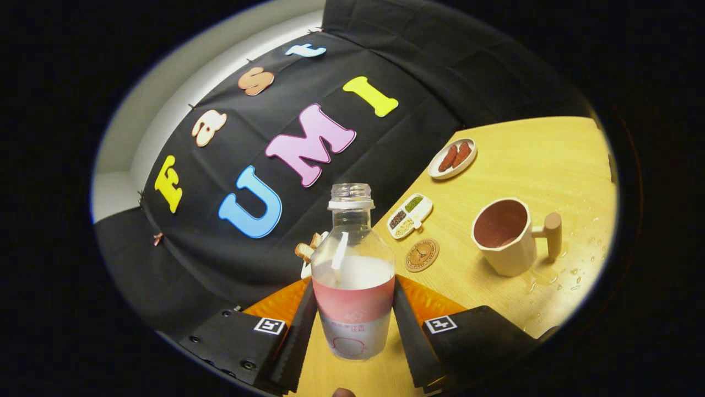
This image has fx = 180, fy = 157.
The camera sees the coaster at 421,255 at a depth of fifteen inches.
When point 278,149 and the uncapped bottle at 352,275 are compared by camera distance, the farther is point 278,149.
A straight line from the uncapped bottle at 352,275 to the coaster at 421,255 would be thirteen inches long.
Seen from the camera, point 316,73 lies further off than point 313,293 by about twenty-four inches.
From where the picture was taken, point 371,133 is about thirty-one inches away.
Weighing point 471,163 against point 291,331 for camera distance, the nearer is point 291,331.
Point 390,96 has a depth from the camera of thirty-two inches.
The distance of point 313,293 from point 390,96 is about forty-one inches.
